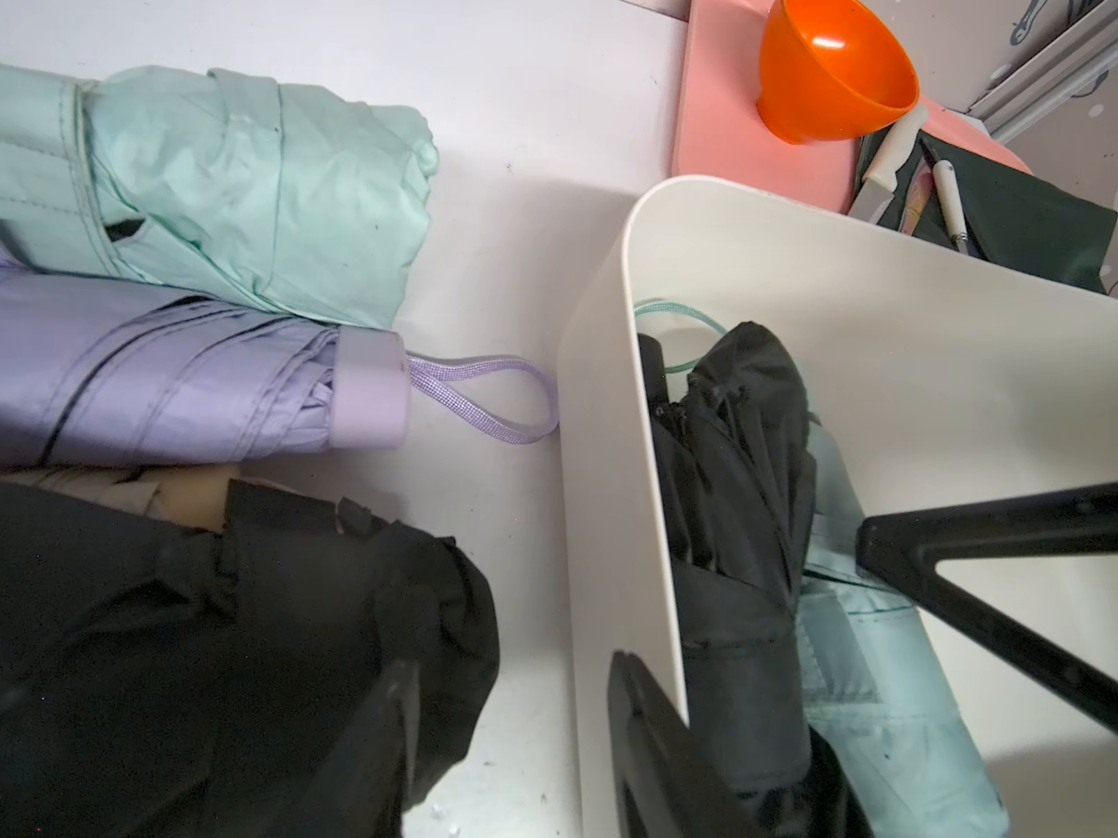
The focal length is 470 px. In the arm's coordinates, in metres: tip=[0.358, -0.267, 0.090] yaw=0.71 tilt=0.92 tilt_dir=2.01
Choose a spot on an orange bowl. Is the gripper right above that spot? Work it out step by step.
Orange bowl: at (833, 97)
Going straight down, the gripper lands at: (478, 664)
Error right in the image: about 0.216 m
Error up in the image: about 0.289 m
Image right, in the arm's axes = (cos(yaw), sin(yaw)) = (cos(0.71), sin(0.71)) = (0.758, 0.652)
Image up, in the arm's axes = (-sin(yaw), cos(yaw)) = (-0.652, 0.758)
Move = error right * image right + error up * image up = 0.216 * (0.758, 0.652) + 0.289 * (-0.652, 0.758) = (-0.025, 0.360) m
Goal = tip + move = (0.358, -0.267) + (-0.025, 0.360) = (0.333, 0.093) m
Length of the move = sqrt((-0.025)^2 + 0.360^2) = 0.361 m
Lined up (within 0.02 m)? 0.361 >= 0.02, so no
